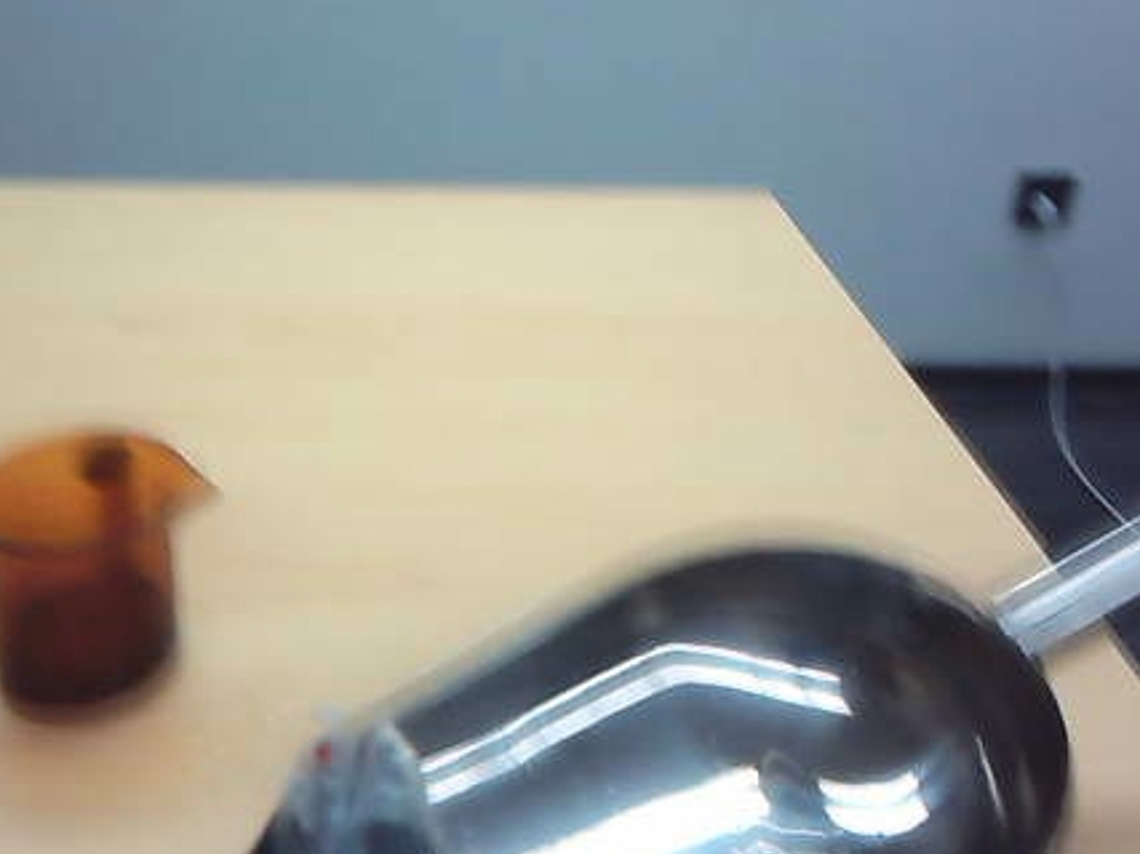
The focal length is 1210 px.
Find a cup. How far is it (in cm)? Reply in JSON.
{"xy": [65, 519], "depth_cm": 35.1}
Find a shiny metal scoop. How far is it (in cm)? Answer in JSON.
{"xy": [764, 740], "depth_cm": 28.4}
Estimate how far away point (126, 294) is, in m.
0.582
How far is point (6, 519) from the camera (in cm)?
33.4
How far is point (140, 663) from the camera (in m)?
0.327
